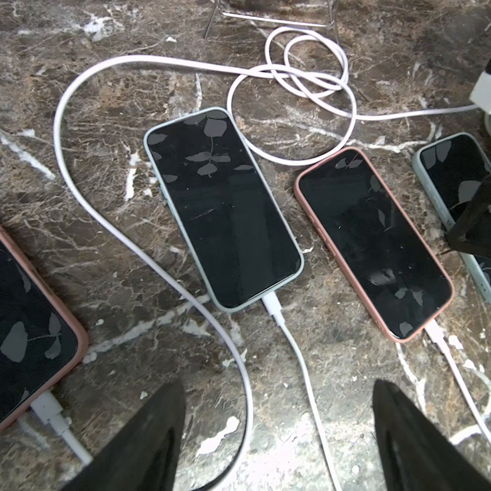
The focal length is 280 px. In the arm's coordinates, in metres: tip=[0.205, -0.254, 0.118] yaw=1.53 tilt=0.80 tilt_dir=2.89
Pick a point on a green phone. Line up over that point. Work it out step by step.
Green phone: pixel (223, 203)
Going straight down, the gripper lands at: (246, 363)
Offset right in the image ≈ -0.022 m
Offset up in the image ≈ 0.107 m
Image right, in the arm's axes = (cos(yaw), sin(yaw)) = (cos(1.53), sin(1.53)) = (0.041, 0.999)
Image up, in the arm's axes = (-sin(yaw), cos(yaw)) = (-0.999, 0.041)
Move = offset right × image right + offset up × image up = -0.022 × (0.041, 0.999) + 0.107 × (-0.999, 0.041) = (-0.108, -0.018) m
New position = tip + move = (0.205, -0.254) + (-0.108, -0.018) = (0.097, -0.272) m
Length of the move = √((-0.108)² + (-0.018)²) = 0.109 m
Lined up to begin with (within 0.02 m)? 0.109 ≥ 0.02, so no
